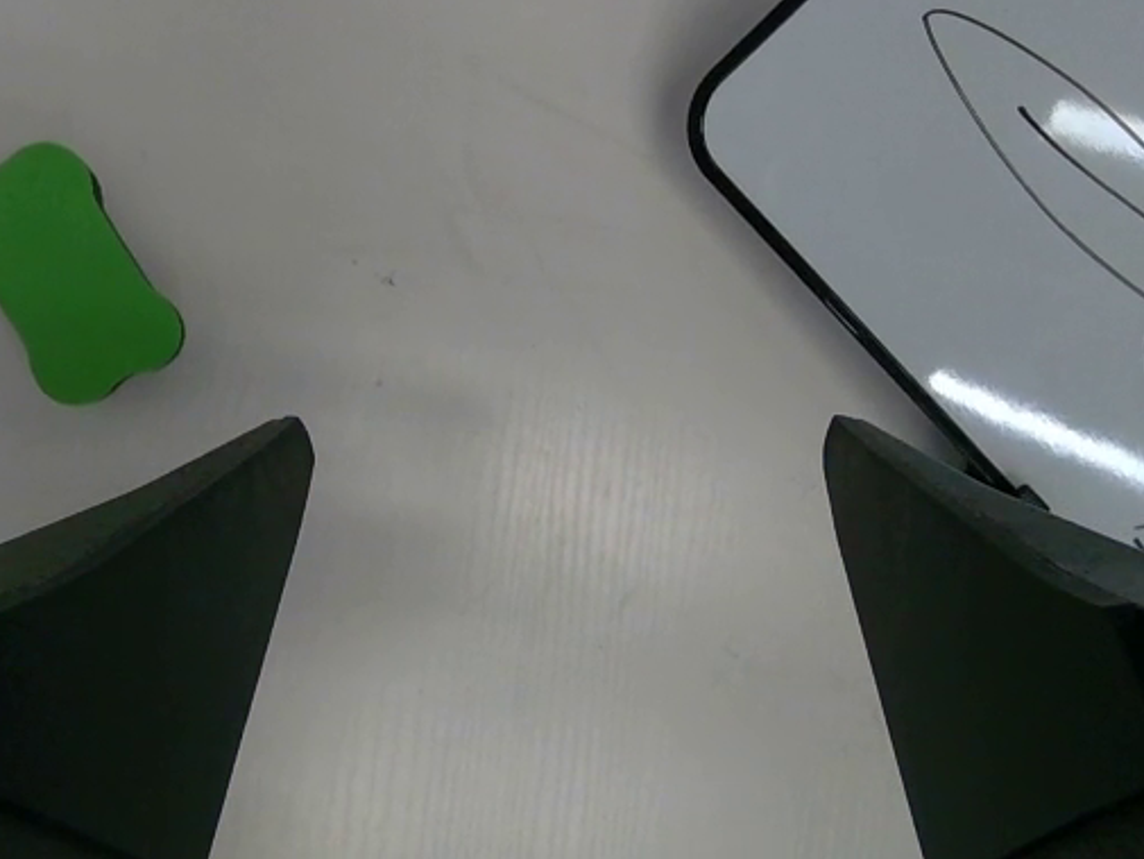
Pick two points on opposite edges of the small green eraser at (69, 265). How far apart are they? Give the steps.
Actual size ≈ 3.7 cm
Edges: (1, 307), (119, 235)
Size in pixels = √((119 − 1)² + (307 − 235)²) = 138 px
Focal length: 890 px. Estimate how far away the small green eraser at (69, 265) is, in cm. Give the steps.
Depth = focal length × actual size ÷ size in pixels = 890 × 3.7 ÷ 138 = 23.9 cm
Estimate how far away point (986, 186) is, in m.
0.295
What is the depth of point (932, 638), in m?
0.106
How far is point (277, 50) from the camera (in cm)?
28.8
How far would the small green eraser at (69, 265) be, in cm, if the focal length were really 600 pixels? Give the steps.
Depth = focal length × actual size ÷ size in pixels = 600 × 3.7 ÷ 138 = 16.1 cm
